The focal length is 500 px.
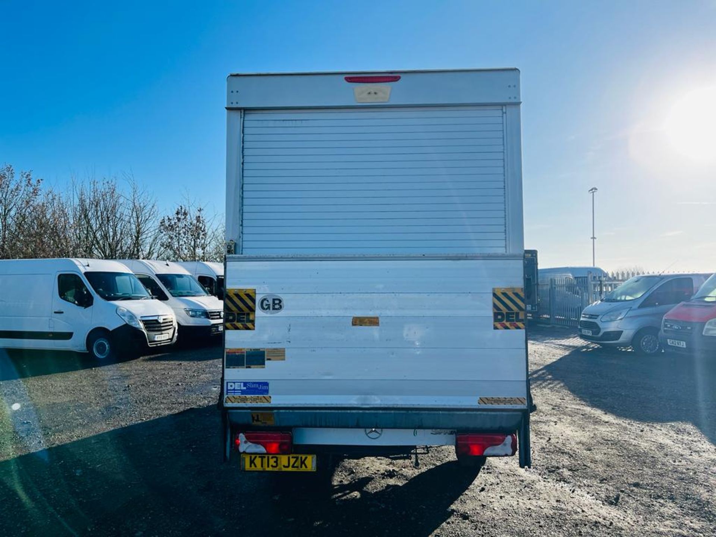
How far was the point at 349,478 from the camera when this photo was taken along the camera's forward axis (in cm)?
481

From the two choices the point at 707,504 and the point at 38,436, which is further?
the point at 38,436

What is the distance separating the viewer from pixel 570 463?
5.24 metres

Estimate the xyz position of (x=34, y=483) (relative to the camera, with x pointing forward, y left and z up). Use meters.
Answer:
(4.74, 3.08, -2.05)

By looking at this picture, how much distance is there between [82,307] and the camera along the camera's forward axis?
11750 mm

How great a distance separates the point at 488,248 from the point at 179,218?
26658 millimetres

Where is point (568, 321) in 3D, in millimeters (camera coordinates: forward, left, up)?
(19047, -8055, -2023)

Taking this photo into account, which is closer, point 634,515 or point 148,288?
point 634,515

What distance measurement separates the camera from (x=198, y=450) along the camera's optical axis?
5.66 m

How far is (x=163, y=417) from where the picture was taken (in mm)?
7020

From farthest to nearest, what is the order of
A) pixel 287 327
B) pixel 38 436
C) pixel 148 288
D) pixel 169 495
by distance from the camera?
pixel 148 288 > pixel 38 436 > pixel 169 495 > pixel 287 327

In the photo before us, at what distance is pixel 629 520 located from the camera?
3.99 m

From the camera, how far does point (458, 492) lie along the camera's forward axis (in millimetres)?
4504

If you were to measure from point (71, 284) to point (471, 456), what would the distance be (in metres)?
11.2

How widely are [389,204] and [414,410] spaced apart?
1.62m

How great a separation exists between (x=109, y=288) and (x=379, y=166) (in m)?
10.4

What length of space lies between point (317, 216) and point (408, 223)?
0.74m

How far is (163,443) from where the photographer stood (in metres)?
5.89

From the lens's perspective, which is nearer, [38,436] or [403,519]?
[403,519]

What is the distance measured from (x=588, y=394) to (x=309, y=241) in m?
6.53

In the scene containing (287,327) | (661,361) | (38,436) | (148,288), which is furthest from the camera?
(148,288)

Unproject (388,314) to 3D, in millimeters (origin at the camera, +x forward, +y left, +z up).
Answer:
(3730, -225, -343)

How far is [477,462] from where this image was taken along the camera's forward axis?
4.88m
